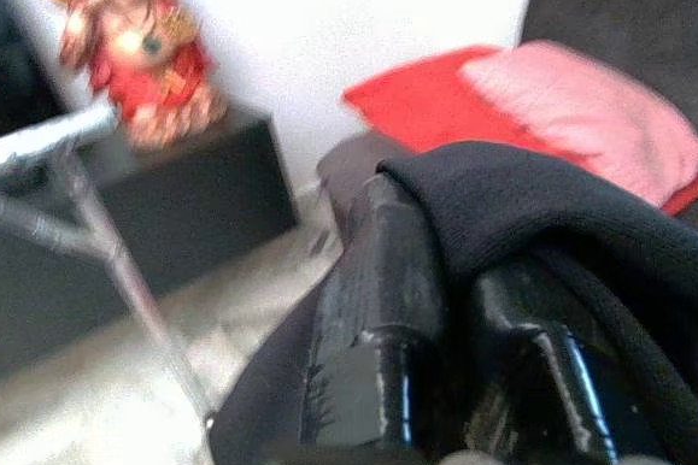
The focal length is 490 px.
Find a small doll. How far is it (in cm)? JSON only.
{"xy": [130, 31], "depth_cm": 102.1}
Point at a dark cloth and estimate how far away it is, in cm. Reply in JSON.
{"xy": [661, 287], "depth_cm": 6.9}
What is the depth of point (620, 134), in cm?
81.0
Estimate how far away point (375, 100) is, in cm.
100.5
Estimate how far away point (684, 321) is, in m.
0.070
